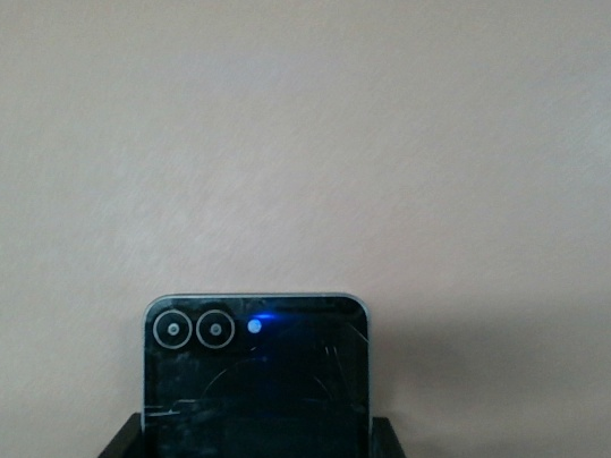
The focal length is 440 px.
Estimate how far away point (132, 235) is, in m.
0.166
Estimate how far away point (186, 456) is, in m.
0.141
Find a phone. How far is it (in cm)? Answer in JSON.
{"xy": [256, 414], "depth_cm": 14.2}
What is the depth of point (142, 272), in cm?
16.5
